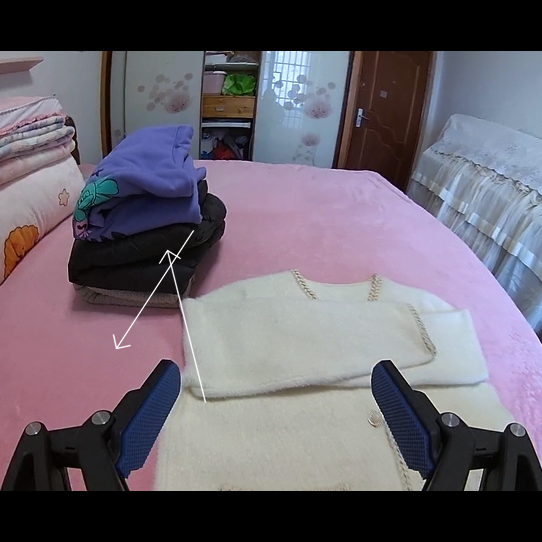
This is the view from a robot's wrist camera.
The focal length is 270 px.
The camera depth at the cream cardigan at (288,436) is 27.2 cm.
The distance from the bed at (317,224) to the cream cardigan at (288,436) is 63.0 cm.
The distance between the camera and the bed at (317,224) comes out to 79.0 cm.
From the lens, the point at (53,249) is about 58.5 cm away.
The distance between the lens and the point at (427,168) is 168.0 cm.
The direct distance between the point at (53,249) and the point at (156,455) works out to 67.3 cm.
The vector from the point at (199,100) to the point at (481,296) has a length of 219.8 cm.
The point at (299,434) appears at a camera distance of 27.5 cm.
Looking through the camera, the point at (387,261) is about 64.2 cm away.
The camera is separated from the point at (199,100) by 177.9 cm.
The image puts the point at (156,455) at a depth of 23.4 cm.
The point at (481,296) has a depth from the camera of 55.2 cm.
